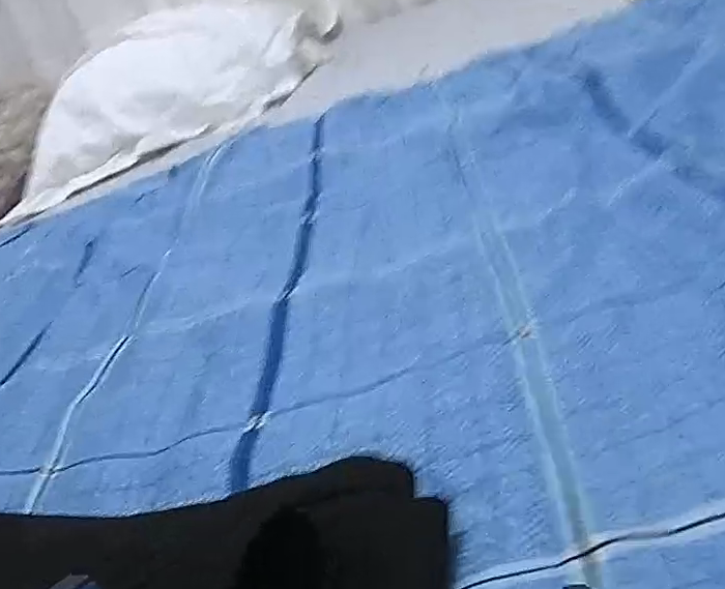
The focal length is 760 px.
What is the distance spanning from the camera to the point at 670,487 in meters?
0.18

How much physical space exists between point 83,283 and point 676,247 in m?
0.43

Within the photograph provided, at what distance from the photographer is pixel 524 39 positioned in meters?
0.87

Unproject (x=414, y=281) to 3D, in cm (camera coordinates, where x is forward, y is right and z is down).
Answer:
(35.1, 2.4, -0.6)

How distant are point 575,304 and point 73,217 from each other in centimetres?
64.0

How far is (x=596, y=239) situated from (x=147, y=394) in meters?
0.21

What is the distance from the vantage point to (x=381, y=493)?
192 millimetres

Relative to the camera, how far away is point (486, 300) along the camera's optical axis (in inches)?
12.09

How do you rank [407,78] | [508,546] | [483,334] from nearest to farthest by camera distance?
1. [508,546]
2. [483,334]
3. [407,78]

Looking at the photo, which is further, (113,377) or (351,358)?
(113,377)

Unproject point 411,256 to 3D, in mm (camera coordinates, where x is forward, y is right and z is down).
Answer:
(379, 24, -19)

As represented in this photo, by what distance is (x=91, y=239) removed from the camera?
67.6 centimetres

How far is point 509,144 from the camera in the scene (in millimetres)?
472

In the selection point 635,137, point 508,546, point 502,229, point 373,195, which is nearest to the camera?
point 508,546

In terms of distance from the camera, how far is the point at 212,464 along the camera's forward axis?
0.905 feet

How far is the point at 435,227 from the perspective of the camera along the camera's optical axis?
0.40 meters

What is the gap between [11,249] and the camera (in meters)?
0.79

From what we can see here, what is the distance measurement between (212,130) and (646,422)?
954mm

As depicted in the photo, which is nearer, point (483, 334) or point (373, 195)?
point (483, 334)

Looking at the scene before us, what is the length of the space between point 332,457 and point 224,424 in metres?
0.07

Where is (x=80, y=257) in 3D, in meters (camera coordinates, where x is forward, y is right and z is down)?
(0.638, -0.241, -0.036)

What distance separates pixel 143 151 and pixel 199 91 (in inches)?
4.71

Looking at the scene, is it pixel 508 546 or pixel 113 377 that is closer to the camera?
pixel 508 546
